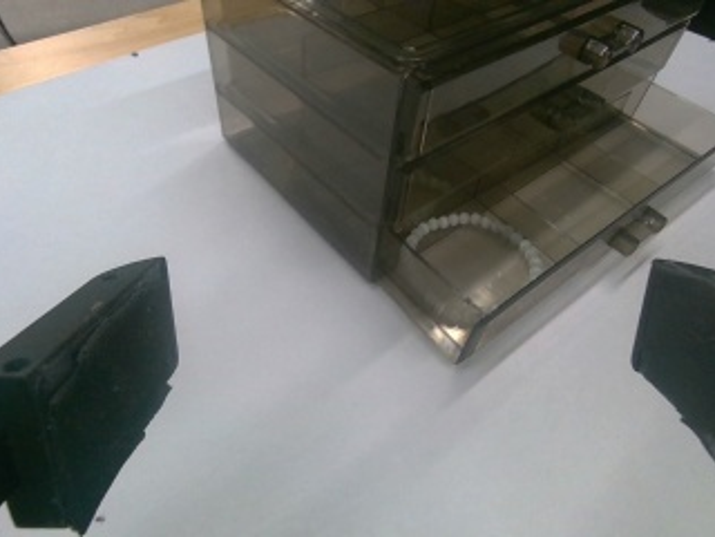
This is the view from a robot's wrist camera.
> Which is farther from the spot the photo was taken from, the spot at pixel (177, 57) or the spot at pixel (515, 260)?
The spot at pixel (177, 57)
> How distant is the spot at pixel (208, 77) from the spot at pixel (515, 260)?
About 23.9 cm
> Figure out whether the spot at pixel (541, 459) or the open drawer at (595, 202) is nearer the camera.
The spot at pixel (541, 459)
